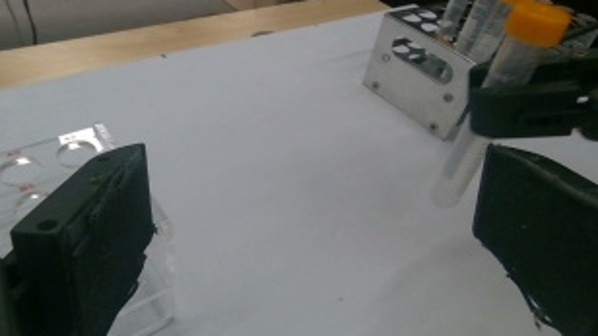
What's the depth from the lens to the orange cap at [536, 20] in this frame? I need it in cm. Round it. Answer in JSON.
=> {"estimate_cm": 16}
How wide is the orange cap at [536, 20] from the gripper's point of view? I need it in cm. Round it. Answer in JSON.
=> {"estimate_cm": 2}
